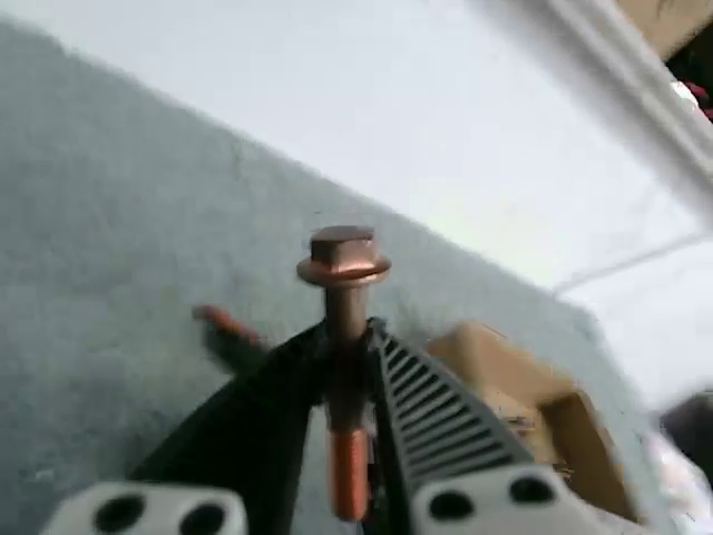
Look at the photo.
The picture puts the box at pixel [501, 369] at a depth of 0.406 m.
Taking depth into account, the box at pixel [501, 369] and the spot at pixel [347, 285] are 0.323 m apart.
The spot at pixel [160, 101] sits 0.406 m from the camera.
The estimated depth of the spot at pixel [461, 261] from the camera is 0.621 m.
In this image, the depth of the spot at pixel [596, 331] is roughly 0.805 m.
